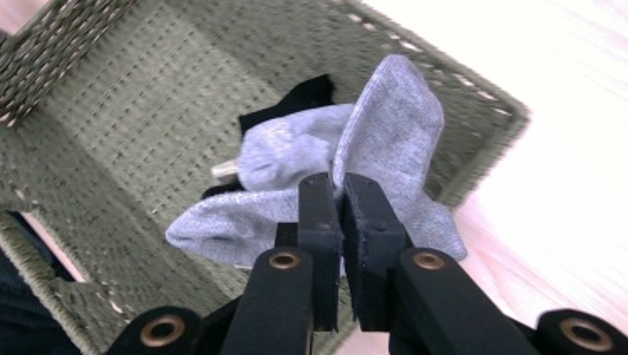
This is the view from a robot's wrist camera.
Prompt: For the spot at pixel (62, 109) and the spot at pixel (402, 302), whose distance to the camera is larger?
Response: spot at pixel (62, 109)

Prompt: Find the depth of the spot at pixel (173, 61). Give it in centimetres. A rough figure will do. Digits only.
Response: 36

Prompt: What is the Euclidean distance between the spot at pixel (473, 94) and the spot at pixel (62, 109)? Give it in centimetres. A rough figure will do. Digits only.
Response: 39

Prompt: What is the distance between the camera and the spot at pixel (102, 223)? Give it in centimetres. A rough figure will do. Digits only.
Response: 34

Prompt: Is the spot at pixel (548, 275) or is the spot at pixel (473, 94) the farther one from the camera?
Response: spot at pixel (548, 275)

